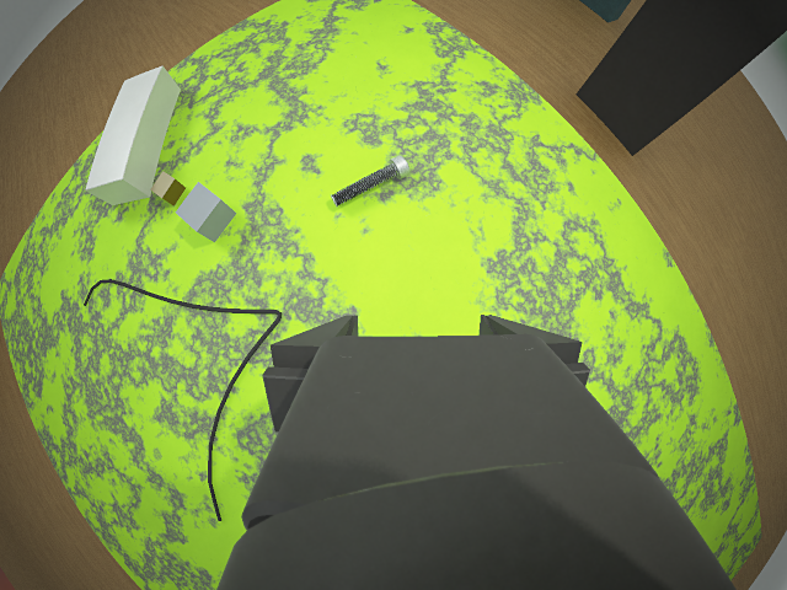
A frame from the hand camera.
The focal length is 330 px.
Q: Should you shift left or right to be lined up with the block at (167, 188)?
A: Left.
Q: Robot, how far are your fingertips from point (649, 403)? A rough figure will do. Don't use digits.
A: Twenty-eight centimetres.
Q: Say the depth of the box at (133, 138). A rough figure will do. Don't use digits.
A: Twenty-two centimetres.
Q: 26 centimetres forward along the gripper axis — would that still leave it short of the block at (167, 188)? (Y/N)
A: N.
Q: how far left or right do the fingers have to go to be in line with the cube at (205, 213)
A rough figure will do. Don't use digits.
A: Left: sixteen centimetres.
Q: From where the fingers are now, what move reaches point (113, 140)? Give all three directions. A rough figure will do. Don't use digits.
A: Left: twenty-nine centimetres, up: fourteen centimetres and forward: eleven centimetres.
